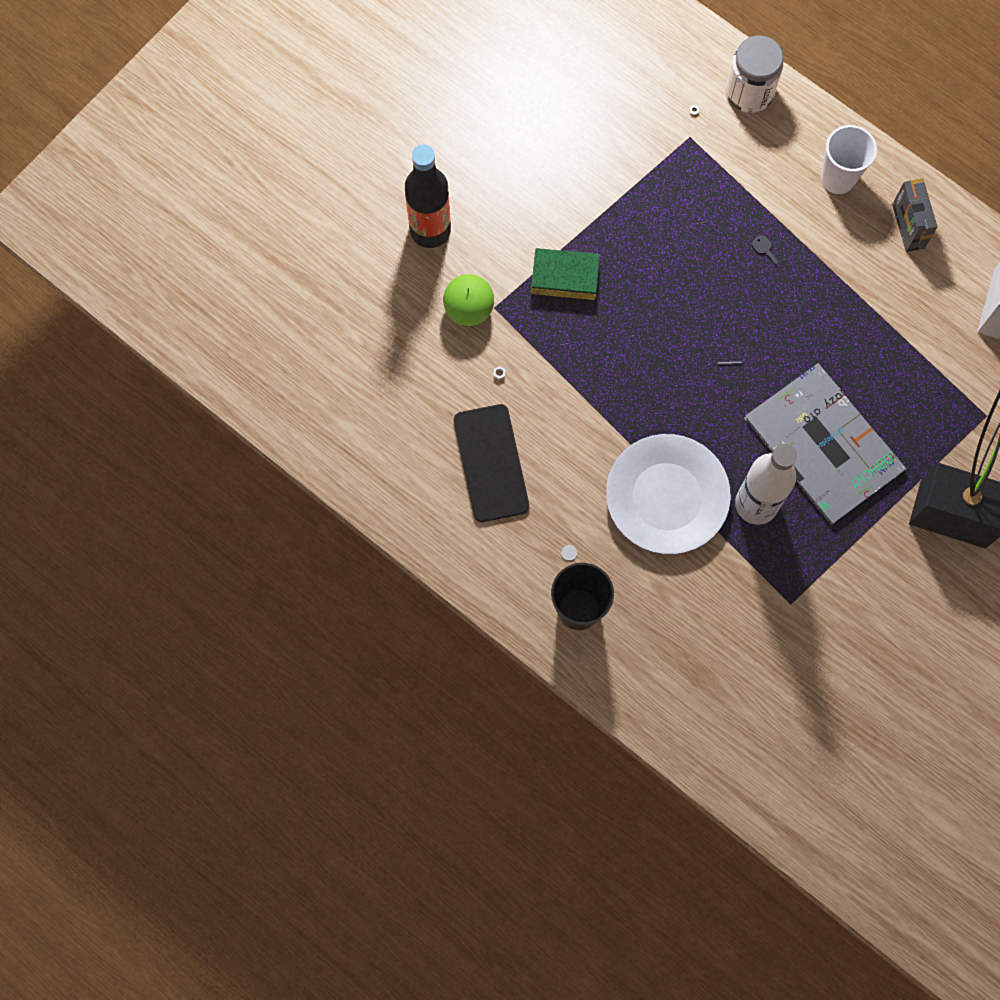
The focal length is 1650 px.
The phone at (491, 463) is at a depth of two hundred twenty-eight centimetres.
From the camera's viewpoint, the closer of the jar at (754, 74) and point (912, 144) is the jar at (754, 74).
The estimated depth of the cup at (582, 595) from the camera is two hundred twenty-three centimetres.
The depth at point (918, 228) is two hundred thirty centimetres.
The photo places point (770, 419) at a depth of two hundred twenty-nine centimetres.
